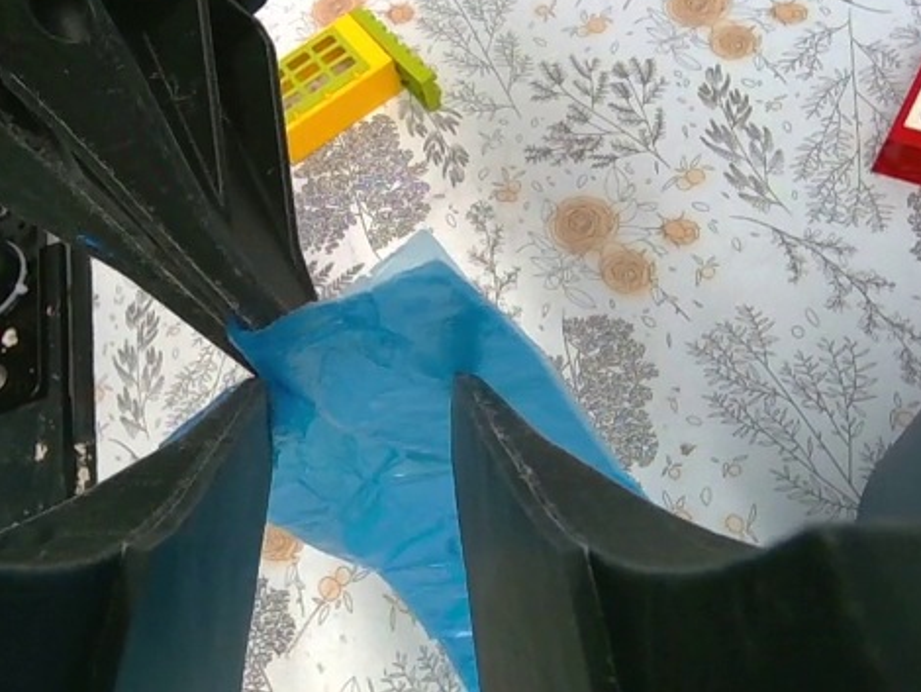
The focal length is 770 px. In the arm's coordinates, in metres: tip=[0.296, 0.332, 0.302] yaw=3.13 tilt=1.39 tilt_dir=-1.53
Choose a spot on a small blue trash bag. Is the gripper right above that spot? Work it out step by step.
Small blue trash bag: pixel (357, 367)
Where the gripper would land: (371, 403)
Gap right in the image ~ 0.000 m
Gap up in the image ~ 0.003 m
Image right, in the arm's axes = (cos(yaw), sin(yaw)) = (cos(3.13), sin(3.13)) = (-1.000, 0.012)
Image up, in the arm's axes = (-sin(yaw), cos(yaw)) = (-0.012, -1.000)
Move = gap right * image right + gap up * image up = 0.000 * (-1.000, 0.012) + 0.003 * (-0.012, -1.000) = (0.000, -0.003) m
Target = tip + move = (0.296, 0.332) + (0.000, -0.003) = (0.296, 0.329) m
Distance to move = sqrt(0.000**2 + (-0.003)**2) = 0.003 m
Lined up (within 0.02 m)? 0.003 < 0.02, so yes
